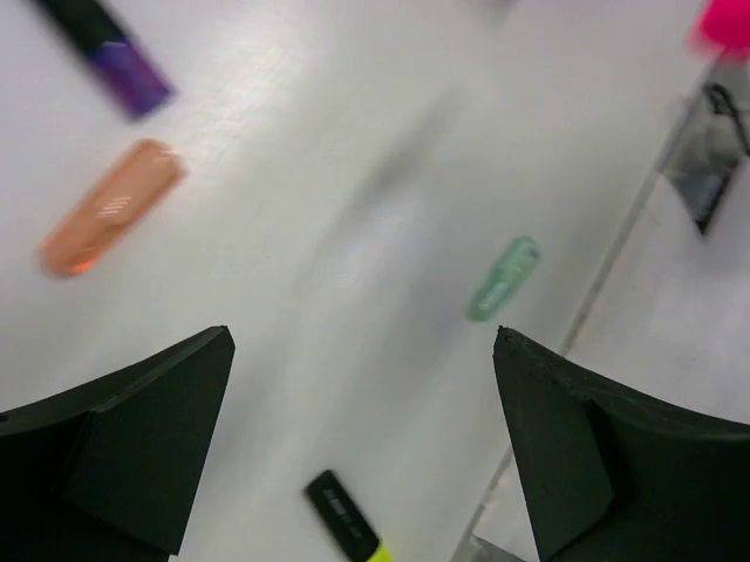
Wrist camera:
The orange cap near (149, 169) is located 17 cm from the end effector's fingertips.
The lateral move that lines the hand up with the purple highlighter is 13 cm left.
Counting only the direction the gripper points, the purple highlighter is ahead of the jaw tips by 16 cm.
